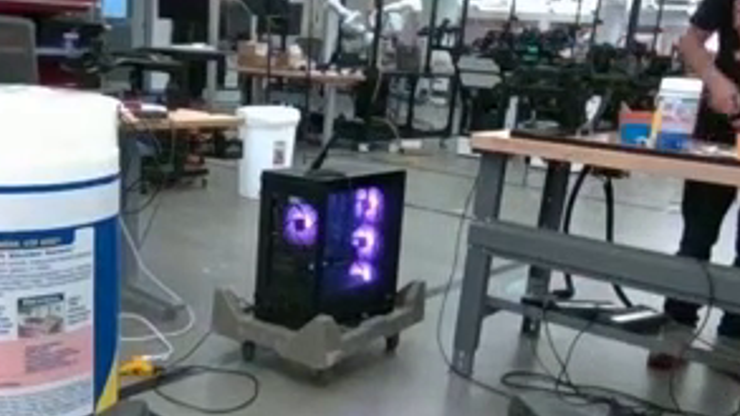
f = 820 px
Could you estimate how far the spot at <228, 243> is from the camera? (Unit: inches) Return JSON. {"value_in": 164.1}
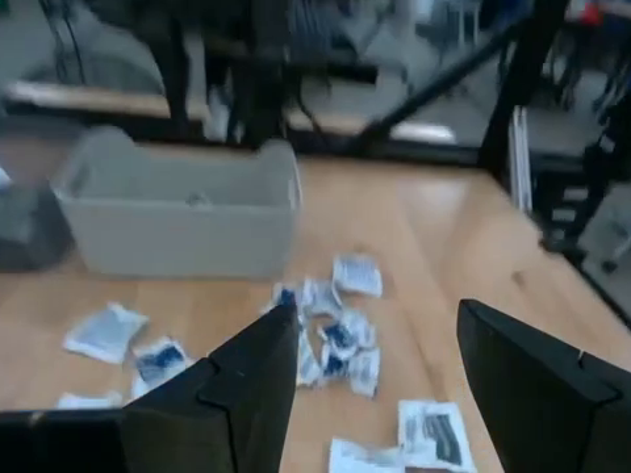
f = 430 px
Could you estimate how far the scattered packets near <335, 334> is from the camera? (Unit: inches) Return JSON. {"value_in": 13.8}
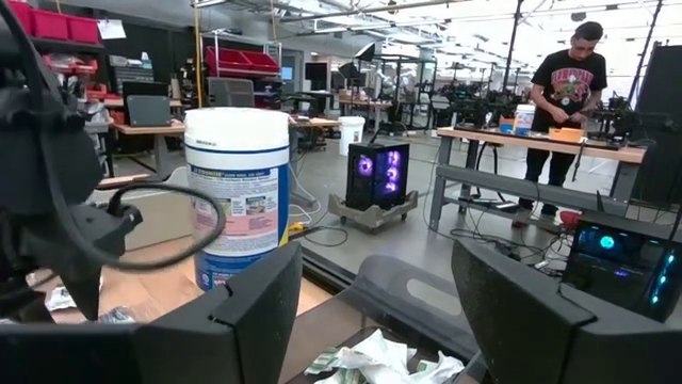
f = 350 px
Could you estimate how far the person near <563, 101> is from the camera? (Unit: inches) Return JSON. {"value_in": 98.0}
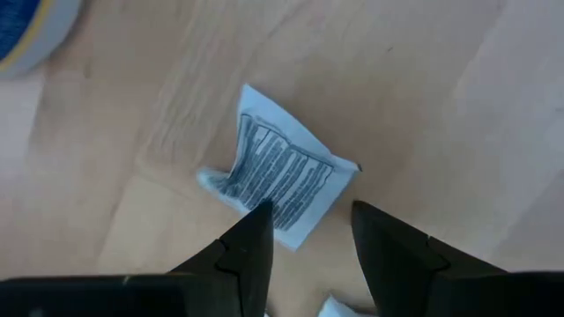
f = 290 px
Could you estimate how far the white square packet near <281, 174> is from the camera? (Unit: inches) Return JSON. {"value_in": 4.0}
